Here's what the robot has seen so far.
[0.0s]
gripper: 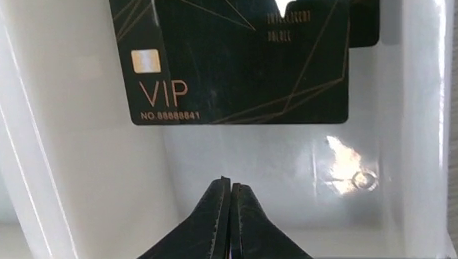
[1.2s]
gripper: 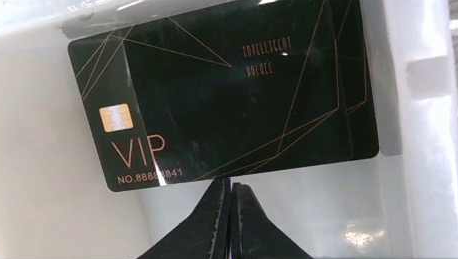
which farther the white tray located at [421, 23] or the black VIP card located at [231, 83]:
black VIP card
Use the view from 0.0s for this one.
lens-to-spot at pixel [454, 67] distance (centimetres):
16.7
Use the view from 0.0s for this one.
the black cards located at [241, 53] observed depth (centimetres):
14.7
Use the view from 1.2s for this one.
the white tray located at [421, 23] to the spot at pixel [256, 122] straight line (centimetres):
6.3
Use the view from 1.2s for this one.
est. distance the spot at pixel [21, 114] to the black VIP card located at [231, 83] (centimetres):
6.0
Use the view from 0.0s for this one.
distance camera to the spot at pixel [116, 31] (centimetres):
15.5
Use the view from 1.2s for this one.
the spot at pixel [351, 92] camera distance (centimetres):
12.2
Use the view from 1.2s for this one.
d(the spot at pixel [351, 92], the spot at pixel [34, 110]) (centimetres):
9.2
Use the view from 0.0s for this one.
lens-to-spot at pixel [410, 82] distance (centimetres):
10.0
